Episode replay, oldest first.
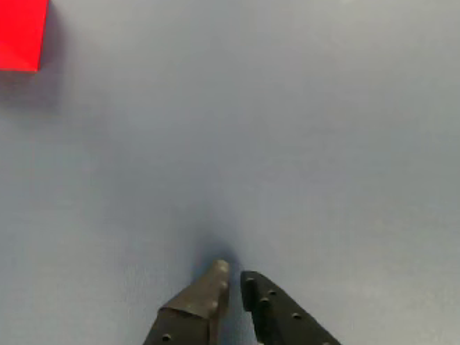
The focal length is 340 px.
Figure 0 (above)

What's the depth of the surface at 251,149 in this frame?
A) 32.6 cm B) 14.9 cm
B
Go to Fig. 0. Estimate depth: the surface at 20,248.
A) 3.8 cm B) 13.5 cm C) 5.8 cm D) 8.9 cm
B
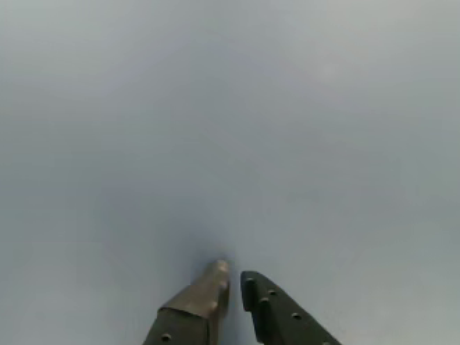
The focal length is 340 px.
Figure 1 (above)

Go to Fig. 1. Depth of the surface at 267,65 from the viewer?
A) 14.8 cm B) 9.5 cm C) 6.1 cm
A
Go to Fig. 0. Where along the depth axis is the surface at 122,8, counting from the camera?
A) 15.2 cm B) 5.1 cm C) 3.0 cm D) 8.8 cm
A
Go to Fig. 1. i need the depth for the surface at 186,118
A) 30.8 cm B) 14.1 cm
B
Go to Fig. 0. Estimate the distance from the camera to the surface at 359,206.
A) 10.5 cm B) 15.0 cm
B
